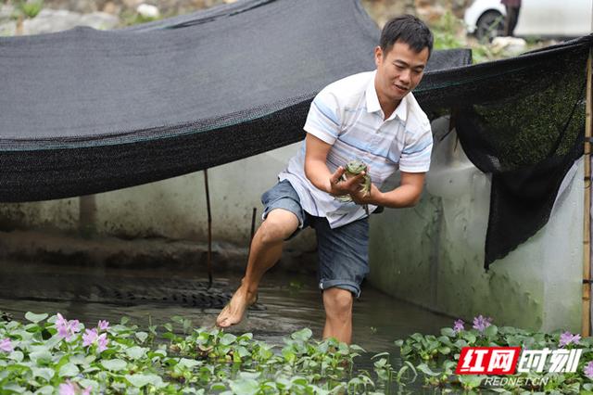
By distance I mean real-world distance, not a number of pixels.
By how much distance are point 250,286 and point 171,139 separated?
0.91m

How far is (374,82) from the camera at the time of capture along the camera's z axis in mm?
6948

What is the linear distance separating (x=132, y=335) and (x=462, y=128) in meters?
2.37

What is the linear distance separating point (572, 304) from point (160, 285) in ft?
13.2

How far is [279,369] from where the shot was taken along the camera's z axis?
632 cm

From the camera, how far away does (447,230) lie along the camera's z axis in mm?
9769

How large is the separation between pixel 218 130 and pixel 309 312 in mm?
2328

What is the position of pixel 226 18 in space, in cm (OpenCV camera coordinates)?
(-42, -106, 1022)

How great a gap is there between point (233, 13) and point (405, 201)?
11.8ft

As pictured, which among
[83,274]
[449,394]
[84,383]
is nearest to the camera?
[84,383]

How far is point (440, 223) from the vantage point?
32.6 feet

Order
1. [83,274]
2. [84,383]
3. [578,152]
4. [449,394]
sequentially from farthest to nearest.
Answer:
[83,274] > [578,152] > [449,394] > [84,383]

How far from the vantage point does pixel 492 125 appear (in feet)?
27.9

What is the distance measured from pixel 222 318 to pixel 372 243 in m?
4.60

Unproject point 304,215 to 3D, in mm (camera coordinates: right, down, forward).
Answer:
(33, 76, 7224)

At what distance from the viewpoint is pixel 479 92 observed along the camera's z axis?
812 cm

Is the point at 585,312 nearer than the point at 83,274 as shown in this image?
Yes

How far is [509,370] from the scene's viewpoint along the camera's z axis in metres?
6.44

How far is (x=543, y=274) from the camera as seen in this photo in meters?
7.81

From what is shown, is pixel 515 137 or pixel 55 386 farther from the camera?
pixel 515 137

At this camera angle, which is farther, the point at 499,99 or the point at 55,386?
the point at 499,99

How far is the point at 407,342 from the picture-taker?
7.37 meters

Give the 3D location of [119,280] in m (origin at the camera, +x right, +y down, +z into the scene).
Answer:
(-1.15, 0.54, 11.16)
